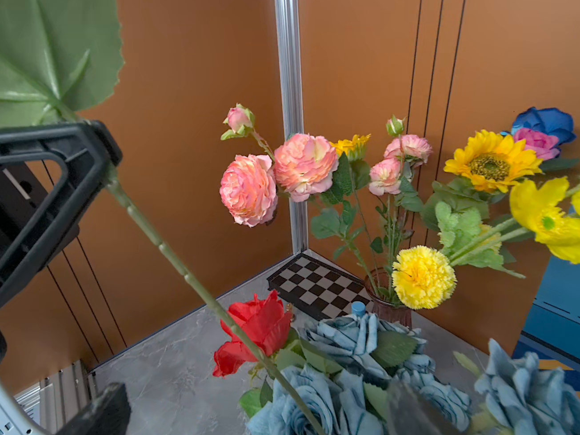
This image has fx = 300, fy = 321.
Which way should the gripper move sideways to bump into the yellow bloom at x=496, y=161, right or left, from the camera's view?
Answer:
right
On which side should I place a label so it sits over the yellow bloom, left or right?
Answer:
right
